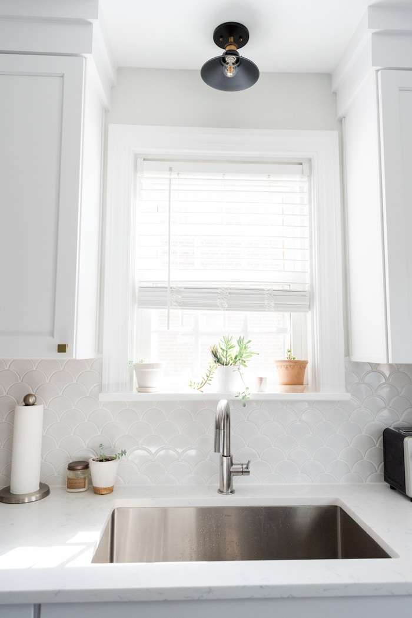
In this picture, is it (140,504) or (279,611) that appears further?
(140,504)

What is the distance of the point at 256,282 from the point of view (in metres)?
1.79

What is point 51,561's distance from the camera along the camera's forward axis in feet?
3.48

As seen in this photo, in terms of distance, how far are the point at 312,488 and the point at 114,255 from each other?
120cm

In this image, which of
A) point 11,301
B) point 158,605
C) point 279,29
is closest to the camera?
point 158,605

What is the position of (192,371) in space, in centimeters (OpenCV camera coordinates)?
(-6, 27, 181)

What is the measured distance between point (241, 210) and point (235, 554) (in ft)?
4.42

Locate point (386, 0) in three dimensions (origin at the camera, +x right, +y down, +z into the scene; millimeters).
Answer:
(613, -1044, 1432)

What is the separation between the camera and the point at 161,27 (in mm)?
1567

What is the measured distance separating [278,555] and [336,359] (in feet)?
2.47

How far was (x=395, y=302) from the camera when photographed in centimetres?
141

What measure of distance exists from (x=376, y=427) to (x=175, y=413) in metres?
0.81

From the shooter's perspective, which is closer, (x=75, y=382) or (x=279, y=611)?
(x=279, y=611)

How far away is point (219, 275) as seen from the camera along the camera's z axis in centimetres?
181

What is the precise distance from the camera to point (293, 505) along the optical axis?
5.04 ft

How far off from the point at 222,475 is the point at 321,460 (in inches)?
16.3

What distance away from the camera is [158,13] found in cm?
150

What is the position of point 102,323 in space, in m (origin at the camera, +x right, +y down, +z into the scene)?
(-0.41, 0.06, 1.70)

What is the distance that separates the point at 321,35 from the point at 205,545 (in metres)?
1.92

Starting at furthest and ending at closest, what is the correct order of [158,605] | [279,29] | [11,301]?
[279,29]
[11,301]
[158,605]

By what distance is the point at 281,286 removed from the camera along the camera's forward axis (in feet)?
6.24

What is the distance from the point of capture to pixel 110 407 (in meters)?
1.65

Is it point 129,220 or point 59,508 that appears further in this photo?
point 129,220
